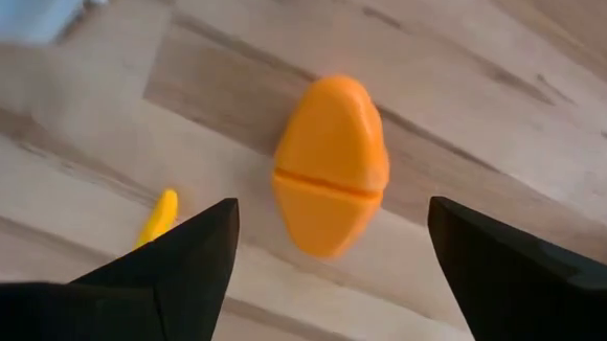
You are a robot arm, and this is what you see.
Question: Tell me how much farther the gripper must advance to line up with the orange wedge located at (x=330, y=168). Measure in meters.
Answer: 0.017 meters

